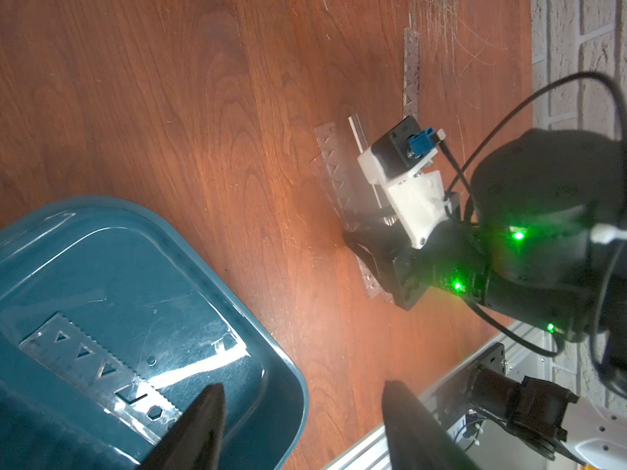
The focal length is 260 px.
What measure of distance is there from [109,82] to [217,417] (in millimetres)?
241

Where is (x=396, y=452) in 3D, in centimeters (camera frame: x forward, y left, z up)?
(8.3, -2.6, -6.4)

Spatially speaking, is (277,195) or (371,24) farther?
(371,24)

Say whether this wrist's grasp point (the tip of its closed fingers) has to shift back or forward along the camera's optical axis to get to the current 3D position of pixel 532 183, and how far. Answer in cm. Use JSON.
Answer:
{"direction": "forward", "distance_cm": 5.9}

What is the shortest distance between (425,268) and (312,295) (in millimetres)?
127

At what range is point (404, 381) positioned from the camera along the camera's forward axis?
393mm

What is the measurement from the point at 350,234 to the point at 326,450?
0.258m

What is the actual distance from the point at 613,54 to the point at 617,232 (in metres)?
0.546

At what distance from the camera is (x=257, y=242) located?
268 millimetres

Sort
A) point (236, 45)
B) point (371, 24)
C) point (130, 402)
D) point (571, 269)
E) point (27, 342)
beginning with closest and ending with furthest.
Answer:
1. point (571, 269)
2. point (27, 342)
3. point (130, 402)
4. point (236, 45)
5. point (371, 24)

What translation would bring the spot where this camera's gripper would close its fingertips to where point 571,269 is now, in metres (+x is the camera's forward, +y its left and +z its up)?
(0.066, -0.156, 0.034)

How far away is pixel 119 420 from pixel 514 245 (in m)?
0.321

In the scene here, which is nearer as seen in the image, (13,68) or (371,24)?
(13,68)

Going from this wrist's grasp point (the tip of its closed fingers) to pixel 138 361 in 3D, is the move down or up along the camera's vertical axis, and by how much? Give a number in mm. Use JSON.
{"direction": "down", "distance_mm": 48}

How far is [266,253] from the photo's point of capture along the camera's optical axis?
0.274 metres

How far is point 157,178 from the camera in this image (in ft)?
0.724

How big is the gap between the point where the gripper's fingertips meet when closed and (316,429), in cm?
28.2

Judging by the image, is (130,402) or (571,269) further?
(130,402)

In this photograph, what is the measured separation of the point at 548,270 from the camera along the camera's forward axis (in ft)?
0.540

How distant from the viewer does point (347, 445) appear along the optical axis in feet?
1.128

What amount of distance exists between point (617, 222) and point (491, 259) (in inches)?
2.46

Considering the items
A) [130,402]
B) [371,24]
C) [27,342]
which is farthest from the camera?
[371,24]

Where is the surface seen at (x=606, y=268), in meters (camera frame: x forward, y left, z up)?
(0.153, -0.166, -0.018)

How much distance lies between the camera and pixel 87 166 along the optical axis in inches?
7.74

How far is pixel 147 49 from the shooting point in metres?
0.213

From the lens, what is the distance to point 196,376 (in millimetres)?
240

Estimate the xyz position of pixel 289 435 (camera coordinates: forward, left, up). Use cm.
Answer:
(22.6, 2.1, -16.4)
